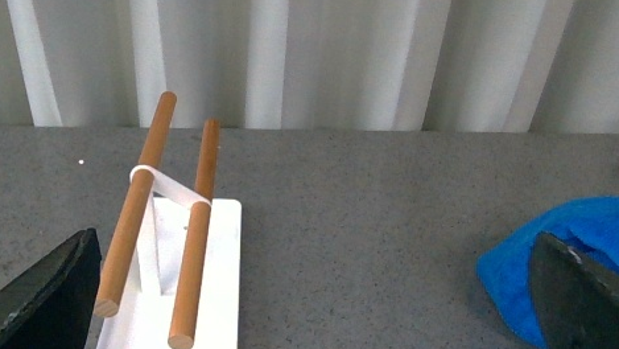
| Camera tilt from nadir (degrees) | 55 deg |
